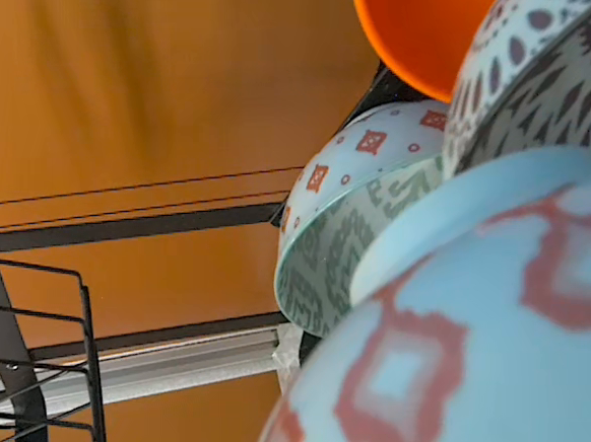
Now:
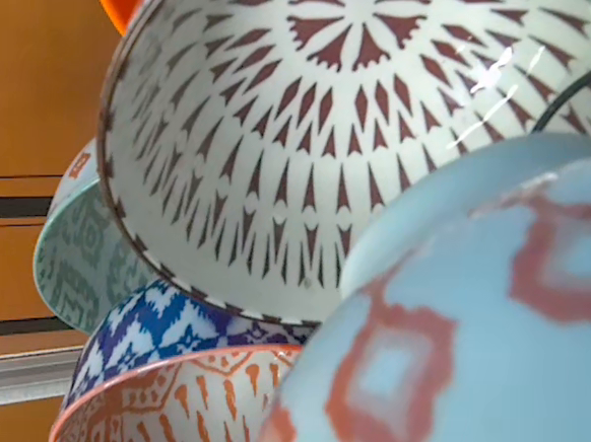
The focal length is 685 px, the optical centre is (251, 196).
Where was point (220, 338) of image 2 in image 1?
hidden
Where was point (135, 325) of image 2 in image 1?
hidden
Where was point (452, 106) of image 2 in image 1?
out of view
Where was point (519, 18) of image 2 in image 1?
out of view
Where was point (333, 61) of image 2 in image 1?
out of view
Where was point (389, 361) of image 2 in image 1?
on the gripper
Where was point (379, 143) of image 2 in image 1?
out of view
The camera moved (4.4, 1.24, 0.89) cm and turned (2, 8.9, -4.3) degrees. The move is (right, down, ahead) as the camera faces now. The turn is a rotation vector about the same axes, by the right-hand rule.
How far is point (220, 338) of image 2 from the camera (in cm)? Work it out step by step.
Same point in image 1: hidden, so can't triangulate
Depth ≈ 18.1 cm
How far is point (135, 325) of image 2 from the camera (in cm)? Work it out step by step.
Same point in image 1: hidden, so can't triangulate
Depth ≈ 19.5 cm
